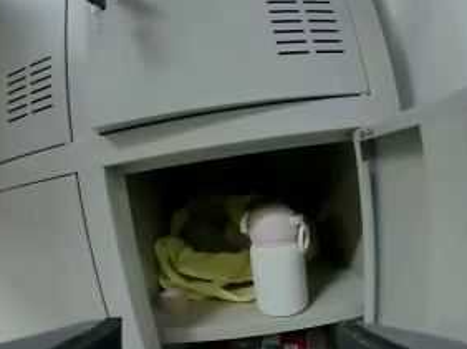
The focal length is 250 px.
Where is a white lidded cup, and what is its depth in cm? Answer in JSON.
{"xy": [279, 263], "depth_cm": 28.9}
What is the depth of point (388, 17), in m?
0.211
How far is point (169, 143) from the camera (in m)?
0.217
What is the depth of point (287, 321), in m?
0.289
